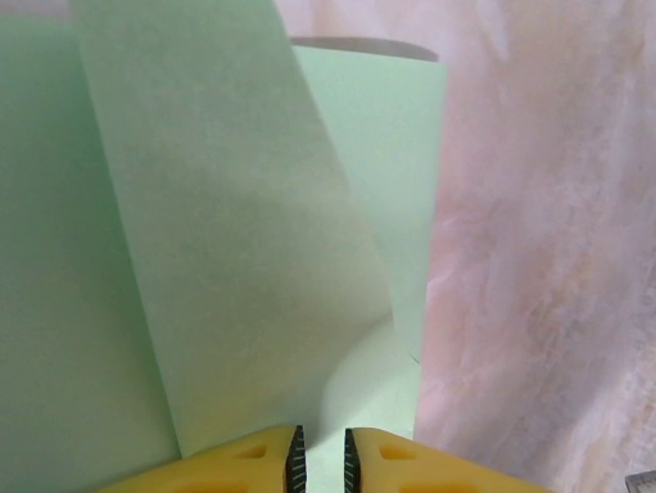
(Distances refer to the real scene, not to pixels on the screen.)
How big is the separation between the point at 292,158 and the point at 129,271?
3.1 cm

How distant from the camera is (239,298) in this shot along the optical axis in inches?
3.15

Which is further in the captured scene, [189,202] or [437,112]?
[437,112]

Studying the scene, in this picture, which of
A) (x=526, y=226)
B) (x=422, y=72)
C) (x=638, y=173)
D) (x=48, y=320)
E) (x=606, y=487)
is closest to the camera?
(x=48, y=320)

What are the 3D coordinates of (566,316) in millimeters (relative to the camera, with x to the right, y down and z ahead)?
(81, 24, 172)

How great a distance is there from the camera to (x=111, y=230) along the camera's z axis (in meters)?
0.064

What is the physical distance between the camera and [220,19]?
6.9cm

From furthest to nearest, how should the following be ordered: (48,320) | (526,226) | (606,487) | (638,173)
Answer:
(606,487) → (638,173) → (526,226) → (48,320)

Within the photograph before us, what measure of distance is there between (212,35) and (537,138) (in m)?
0.094

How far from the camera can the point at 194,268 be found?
7.3cm

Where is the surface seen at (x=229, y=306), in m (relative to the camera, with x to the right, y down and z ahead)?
(-0.016, 0.009, 0.079)

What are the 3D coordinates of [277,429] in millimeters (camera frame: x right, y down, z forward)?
(-9, 32, 86)

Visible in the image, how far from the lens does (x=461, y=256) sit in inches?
4.69

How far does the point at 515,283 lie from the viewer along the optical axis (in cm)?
14.1

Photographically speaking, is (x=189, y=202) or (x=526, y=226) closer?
(x=189, y=202)

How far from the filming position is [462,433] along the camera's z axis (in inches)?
5.45

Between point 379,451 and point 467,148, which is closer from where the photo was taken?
point 379,451

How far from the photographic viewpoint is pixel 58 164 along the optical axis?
0.188 feet

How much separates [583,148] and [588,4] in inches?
1.54

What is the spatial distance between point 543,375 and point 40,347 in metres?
0.157

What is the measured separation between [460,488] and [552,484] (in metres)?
0.163

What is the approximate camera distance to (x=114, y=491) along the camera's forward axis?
0.065 m

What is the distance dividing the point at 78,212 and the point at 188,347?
0.085ft
